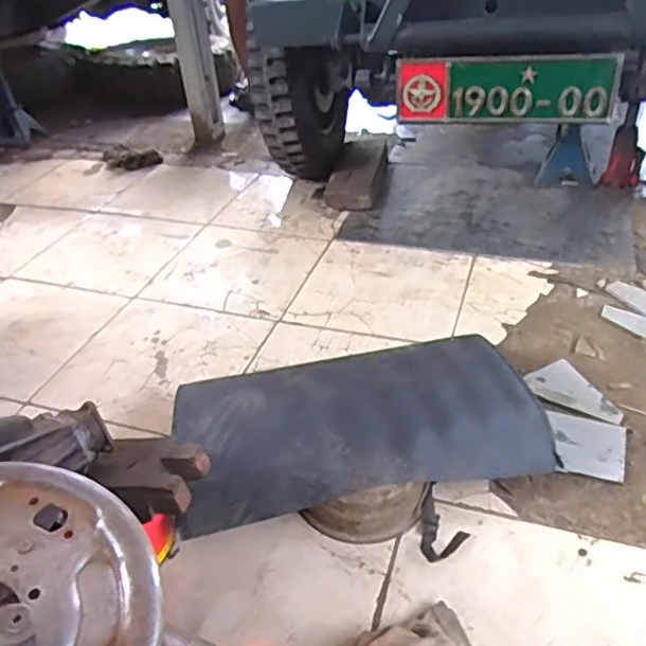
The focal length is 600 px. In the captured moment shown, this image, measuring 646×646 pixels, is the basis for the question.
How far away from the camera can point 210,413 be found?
1.002 metres

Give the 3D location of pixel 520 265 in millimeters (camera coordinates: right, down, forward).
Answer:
(485, -142, 1483)

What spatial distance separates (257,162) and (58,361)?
104.5cm

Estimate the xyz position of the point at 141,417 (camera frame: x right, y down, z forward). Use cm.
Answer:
(-35.1, 18.3, 116.7)

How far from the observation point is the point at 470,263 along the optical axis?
1.506 meters

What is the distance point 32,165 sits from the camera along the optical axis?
6.822 ft

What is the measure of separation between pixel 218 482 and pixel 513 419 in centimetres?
47.8

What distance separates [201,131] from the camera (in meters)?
2.115

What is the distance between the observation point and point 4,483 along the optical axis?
21.84 inches

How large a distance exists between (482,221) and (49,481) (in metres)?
1.365

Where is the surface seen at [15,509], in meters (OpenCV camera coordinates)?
(-0.277, 0.168, 0.544)

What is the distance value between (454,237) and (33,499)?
50.56 inches

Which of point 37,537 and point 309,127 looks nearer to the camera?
point 37,537

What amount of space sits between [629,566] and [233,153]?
1.718 m

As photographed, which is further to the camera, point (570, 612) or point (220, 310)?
point (220, 310)

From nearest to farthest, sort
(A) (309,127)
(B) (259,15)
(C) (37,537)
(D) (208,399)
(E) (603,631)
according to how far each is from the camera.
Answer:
1. (C) (37,537)
2. (E) (603,631)
3. (D) (208,399)
4. (B) (259,15)
5. (A) (309,127)

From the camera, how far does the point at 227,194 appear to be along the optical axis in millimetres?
1854

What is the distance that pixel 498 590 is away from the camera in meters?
0.859

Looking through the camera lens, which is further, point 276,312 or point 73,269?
point 73,269

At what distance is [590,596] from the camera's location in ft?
2.785

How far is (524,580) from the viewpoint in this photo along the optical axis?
0.871 metres

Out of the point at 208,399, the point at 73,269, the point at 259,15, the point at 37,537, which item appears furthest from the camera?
the point at 73,269

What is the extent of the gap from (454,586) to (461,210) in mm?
1113
